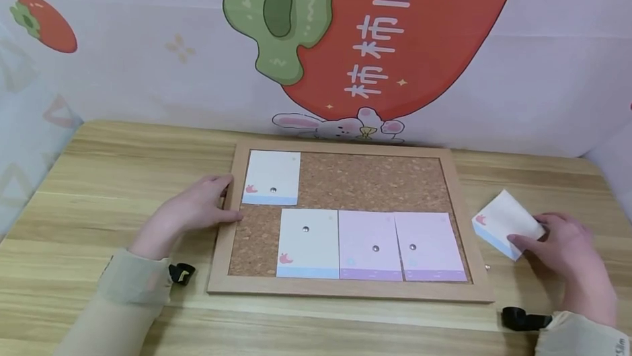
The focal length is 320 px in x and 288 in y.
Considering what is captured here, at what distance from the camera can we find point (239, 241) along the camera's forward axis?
0.470 metres

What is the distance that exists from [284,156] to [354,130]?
0.137 m

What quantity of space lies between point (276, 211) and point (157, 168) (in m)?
0.234

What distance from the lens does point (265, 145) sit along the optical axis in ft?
1.920

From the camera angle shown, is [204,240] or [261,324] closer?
[261,324]

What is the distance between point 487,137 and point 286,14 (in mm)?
449

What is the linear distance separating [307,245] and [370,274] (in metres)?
0.101

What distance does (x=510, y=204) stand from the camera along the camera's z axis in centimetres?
53.0

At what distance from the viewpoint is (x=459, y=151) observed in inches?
25.07

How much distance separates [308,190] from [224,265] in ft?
0.613

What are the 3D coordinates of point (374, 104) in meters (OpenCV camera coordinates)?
(0.093, -0.132, 0.515)

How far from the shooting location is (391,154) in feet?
1.947

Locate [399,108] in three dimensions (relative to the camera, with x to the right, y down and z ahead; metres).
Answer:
(0.135, -0.126, 0.520)

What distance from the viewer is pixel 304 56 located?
0.445 metres

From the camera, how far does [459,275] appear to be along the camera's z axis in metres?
0.461

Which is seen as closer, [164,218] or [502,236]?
[164,218]

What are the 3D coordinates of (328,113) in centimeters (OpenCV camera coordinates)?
(2.0, -12.0, 53.4)

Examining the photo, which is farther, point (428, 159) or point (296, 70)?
point (428, 159)

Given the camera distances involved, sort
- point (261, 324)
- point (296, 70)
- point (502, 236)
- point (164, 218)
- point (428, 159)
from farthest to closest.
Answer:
1. point (428, 159)
2. point (502, 236)
3. point (296, 70)
4. point (261, 324)
5. point (164, 218)

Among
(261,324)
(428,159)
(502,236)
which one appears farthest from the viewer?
(428,159)

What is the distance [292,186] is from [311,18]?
275 mm

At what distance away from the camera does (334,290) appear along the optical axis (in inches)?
17.32

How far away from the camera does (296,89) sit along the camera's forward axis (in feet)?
1.623
